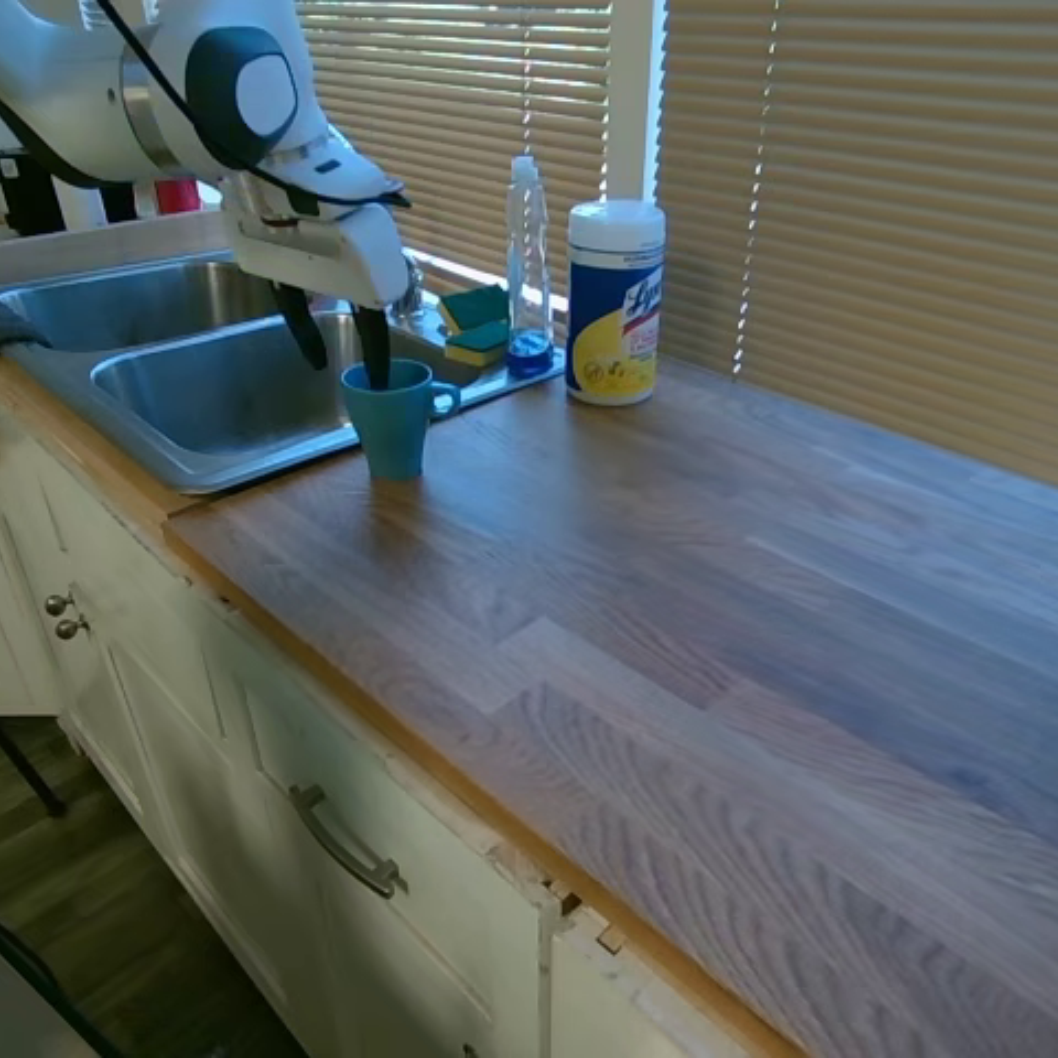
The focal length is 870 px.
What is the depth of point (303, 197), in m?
0.661
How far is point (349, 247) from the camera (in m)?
0.676
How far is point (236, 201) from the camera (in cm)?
74.9
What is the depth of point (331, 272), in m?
0.722
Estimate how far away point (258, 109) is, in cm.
57.5
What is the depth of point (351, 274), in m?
0.706
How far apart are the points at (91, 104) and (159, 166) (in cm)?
5.1
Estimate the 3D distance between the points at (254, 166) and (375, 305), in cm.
14.6
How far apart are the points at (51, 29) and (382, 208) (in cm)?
23.9
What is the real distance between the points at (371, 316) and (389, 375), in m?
0.071
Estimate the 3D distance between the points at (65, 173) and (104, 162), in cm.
3.8
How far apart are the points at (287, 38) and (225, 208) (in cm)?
18.5
